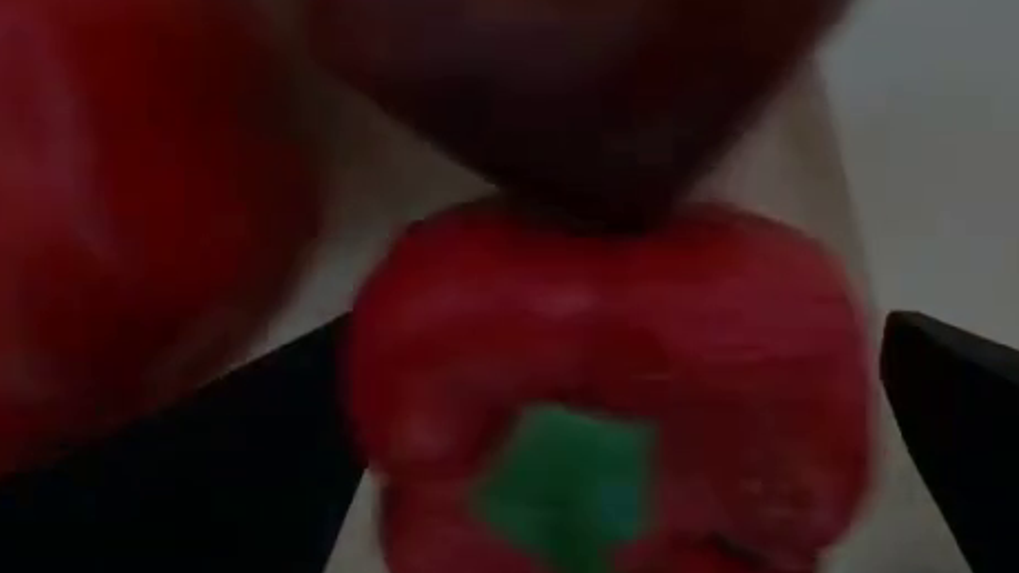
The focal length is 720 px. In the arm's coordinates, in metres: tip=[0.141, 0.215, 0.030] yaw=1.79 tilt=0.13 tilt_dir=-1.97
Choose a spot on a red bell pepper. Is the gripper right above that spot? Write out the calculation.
Red bell pepper: pixel (593, 363)
Going straight down, the gripper lands at: (641, 339)
Error right in the image ≈ -0.004 m
Error up in the image ≈ 0.013 m (as if seen from straight overhead; perspective puts the point's pixel below the landing spot)
Image right, in the arm's axes = (cos(yaw), sin(yaw)) = (cos(1.79), sin(1.79)) = (-0.217, 0.976)
Image up, in the arm's axes = (-sin(yaw), cos(yaw)) = (-0.976, -0.217)
Move = error right · image right + error up · image up = -0.004 · (-0.217, 0.976) + 0.013 · (-0.976, -0.217) = (-0.012, -0.007) m
Target = tip + move = (0.141, 0.215) + (-0.012, -0.007) = (0.129, 0.208) m
Distance to move = √((-0.012)² + (-0.007)²) = 0.014 m
Lined up (within 0.02 m)? 0.014 < 0.02, so yes
